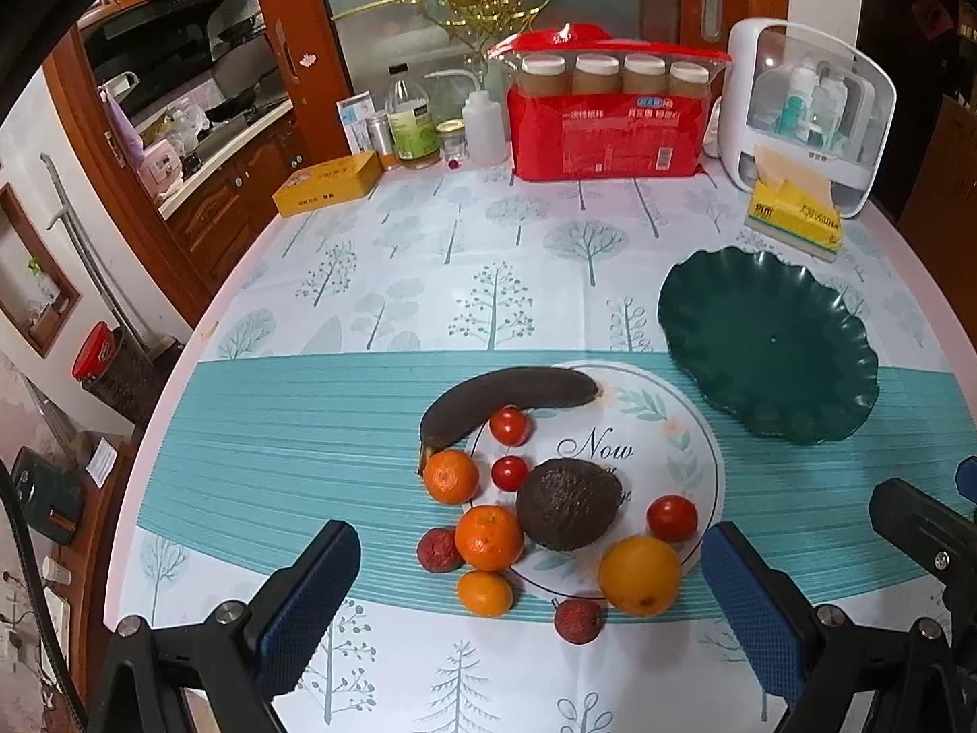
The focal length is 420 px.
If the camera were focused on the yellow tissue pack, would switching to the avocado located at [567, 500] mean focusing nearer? yes
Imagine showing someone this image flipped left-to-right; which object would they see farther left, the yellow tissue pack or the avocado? the yellow tissue pack
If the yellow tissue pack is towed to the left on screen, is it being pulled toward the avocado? yes
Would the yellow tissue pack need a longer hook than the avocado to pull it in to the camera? yes
